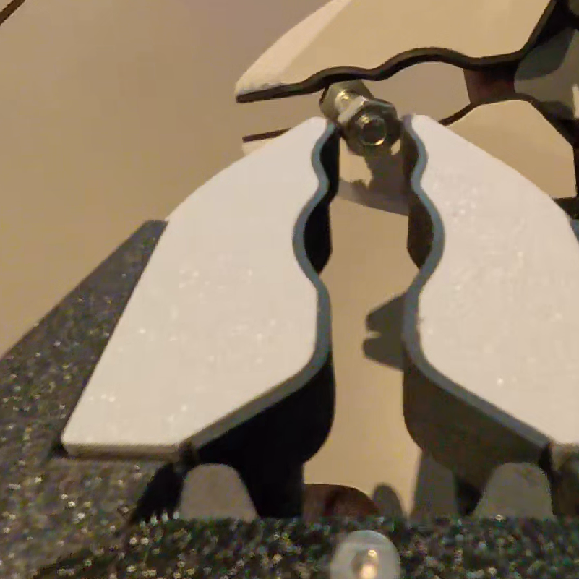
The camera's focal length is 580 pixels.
How much farther away does the spot at x=386, y=451 sit than the spot at x=516, y=48, in centimetres?
Answer: 9.6 cm more distance.
How much farther away does the spot at x=43, y=69 sit than the spot at x=43, y=442, in centimetres?
Answer: 38.1 cm more distance.
How much farther away does the spot at x=319, y=122 sit than the spot at x=53, y=526, in centimetres?
Answer: 5.3 cm more distance.
I want to know how far the spot at x=338, y=433 is from the camera. Use centimetres.
Answer: That's 23.7 cm.
